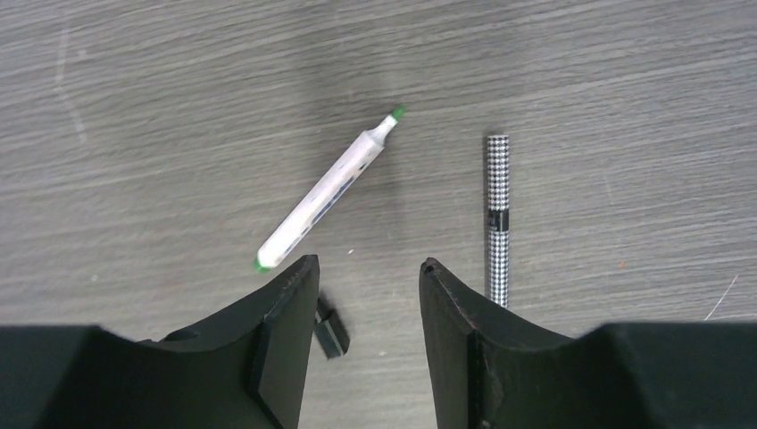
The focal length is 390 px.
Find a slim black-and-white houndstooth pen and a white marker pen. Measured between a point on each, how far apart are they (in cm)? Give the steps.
Slim black-and-white houndstooth pen: pixel (497, 142), depth: about 17.7 cm
White marker pen: pixel (366, 147), depth: about 18.2 cm
Offset across the image: about 6.0 cm
Depth offset = 18.2 - 17.7 = 0.5 cm
Total distance = sqrt(offset across the image^2 + depth offset^2) = sqrt(6.0^2 + 0.5^2) = 6.0 cm
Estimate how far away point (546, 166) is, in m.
0.186
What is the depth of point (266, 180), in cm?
20.0
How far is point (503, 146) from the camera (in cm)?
17.7
